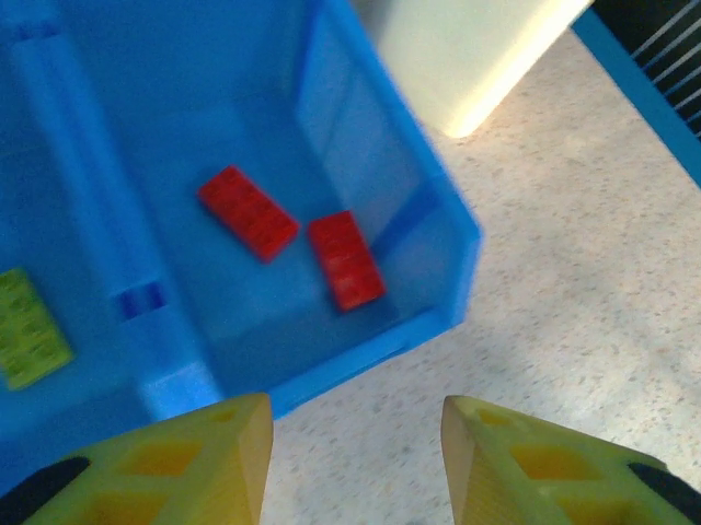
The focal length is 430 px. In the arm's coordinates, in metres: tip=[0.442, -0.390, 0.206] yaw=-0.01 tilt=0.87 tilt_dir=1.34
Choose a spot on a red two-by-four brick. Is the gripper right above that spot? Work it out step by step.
Red two-by-four brick: at (232, 197)
Going straight down, the gripper lands at: (279, 422)
Error right in the image ≈ -0.042 m
Error up in the image ≈ 0.138 m
Image right, in the arm's axes = (cos(yaw), sin(yaw)) = (cos(-0.01), sin(-0.01)) = (1.000, -0.010)
Image up, in the arm's axes = (-sin(yaw), cos(yaw)) = (0.010, 1.000)
Move = error right × image right + error up × image up = -0.042 × (1.000, -0.010) + 0.138 × (0.010, 1.000) = (-0.041, 0.138) m
New position = tip + move = (0.442, -0.390) + (-0.041, 0.138) = (0.401, -0.252) m
Length of the move = √((-0.041)² + 0.138²) = 0.144 m
Lined up (within 0.02 m)? 0.144 ≥ 0.02, so no
